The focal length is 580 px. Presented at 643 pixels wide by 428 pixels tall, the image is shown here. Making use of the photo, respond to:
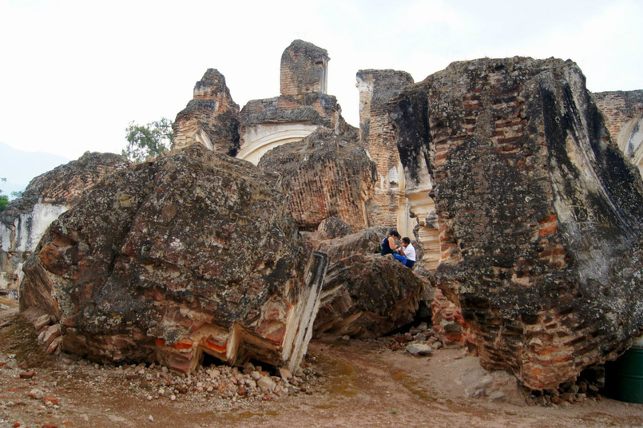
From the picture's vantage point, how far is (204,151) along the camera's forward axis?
505cm

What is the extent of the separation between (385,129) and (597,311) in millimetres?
12648

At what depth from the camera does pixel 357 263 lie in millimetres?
7237

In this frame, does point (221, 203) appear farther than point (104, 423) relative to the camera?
Yes

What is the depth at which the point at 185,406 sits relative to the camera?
397 centimetres

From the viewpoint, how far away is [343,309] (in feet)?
22.4

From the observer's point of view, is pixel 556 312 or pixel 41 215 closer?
pixel 556 312

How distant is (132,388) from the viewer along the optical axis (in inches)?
163

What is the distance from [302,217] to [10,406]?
9.25 m

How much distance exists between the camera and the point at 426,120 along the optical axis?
7158 millimetres

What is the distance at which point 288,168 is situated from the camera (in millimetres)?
12737

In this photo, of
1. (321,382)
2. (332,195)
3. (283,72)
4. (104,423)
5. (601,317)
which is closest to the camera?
(104,423)

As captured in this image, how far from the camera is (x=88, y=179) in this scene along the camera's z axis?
41.2 feet

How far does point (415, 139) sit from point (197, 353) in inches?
165

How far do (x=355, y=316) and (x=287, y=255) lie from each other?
2.51m

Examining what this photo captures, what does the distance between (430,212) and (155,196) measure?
190 inches

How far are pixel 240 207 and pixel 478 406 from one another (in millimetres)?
2519

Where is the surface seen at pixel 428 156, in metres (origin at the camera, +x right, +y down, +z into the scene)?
(1.36, -0.73, 7.30)

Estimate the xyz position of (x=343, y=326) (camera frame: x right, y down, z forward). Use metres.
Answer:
(0.26, 1.36, 6.99)

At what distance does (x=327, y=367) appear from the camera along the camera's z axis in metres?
5.60

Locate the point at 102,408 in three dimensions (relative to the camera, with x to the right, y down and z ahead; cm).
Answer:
(-141, 125, 374)

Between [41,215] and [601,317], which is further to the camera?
[41,215]

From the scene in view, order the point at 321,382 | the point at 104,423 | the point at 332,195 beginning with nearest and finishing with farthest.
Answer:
the point at 104,423 < the point at 321,382 < the point at 332,195
